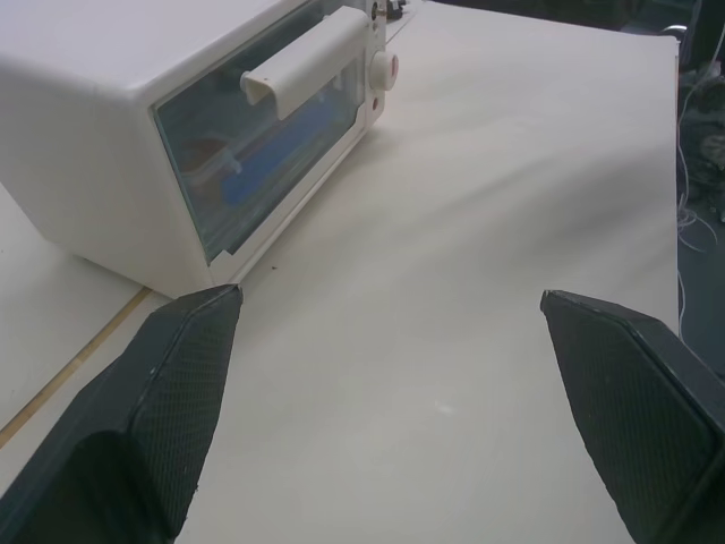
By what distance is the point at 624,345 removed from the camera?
0.237ft

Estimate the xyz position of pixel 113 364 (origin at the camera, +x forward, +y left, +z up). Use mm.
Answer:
(66, 37, -14)

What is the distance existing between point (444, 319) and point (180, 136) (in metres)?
0.220

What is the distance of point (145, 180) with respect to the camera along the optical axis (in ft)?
0.782

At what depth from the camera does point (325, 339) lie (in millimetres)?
330

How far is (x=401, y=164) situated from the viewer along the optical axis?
463mm

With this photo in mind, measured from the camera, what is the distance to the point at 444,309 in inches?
13.72

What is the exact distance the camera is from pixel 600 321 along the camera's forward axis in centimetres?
8.0

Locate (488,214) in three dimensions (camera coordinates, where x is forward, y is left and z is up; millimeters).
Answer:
(416, -118, 55)

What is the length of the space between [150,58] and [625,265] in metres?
0.374

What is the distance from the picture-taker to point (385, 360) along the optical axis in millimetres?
321

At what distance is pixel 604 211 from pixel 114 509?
449mm

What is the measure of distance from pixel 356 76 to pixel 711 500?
0.410 m

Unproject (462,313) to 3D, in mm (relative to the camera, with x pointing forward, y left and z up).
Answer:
(345, -78, -31)

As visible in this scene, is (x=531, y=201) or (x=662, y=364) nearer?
(x=662, y=364)

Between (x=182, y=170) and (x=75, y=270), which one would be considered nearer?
(x=182, y=170)

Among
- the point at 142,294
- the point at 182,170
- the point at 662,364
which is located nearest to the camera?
the point at 662,364

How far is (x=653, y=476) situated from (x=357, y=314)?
11.14 inches

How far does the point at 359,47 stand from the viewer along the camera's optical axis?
33.1cm

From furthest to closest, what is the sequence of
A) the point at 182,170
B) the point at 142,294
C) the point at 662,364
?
the point at 142,294
the point at 182,170
the point at 662,364

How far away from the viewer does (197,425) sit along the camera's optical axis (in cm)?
7.4

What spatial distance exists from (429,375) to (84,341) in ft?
0.837

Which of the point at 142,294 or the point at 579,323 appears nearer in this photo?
the point at 579,323
